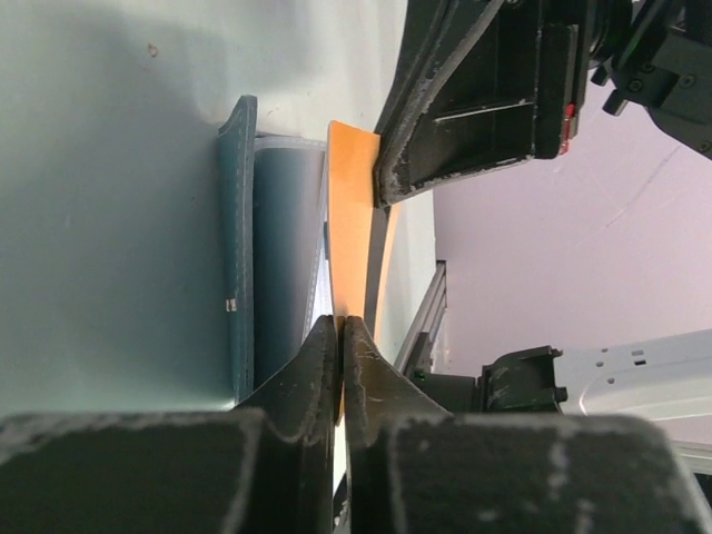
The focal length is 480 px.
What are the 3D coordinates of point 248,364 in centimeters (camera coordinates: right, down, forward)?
(-3.9, 3.5, 17.0)

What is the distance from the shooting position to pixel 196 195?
0.532ft

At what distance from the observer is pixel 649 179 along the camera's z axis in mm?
640

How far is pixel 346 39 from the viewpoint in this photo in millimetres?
309

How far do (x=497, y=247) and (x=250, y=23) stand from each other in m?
0.596

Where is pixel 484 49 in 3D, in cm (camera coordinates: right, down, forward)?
(4.8, -8.2, 18.1)

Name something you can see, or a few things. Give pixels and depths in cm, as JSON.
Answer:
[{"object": "card holder", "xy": [237, 224], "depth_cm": 16.6}]

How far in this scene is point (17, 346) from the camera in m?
0.102

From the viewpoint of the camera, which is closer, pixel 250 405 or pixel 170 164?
pixel 250 405

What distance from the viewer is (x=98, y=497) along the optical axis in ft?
0.099

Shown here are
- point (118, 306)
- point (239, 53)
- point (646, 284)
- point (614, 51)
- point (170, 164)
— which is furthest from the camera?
point (646, 284)

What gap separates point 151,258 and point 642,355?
15.43 inches

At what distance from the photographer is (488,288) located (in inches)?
29.70

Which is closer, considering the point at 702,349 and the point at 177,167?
the point at 177,167

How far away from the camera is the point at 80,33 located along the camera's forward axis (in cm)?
11.7

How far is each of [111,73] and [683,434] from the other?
2.660 ft

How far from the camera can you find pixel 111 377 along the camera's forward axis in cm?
12.8

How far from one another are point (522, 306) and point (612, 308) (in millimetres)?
126
